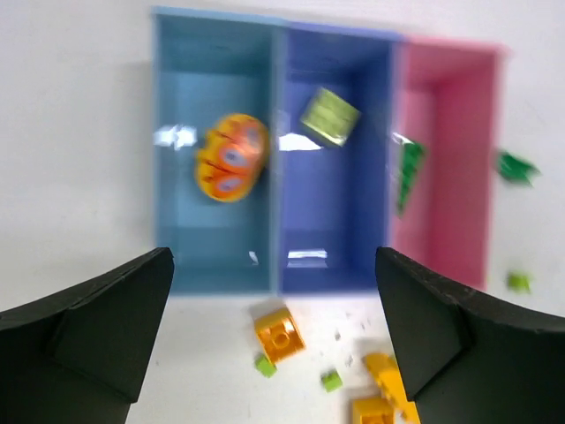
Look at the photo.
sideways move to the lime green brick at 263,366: 1.2 cm left
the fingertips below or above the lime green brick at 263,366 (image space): above
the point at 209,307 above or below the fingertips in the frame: below
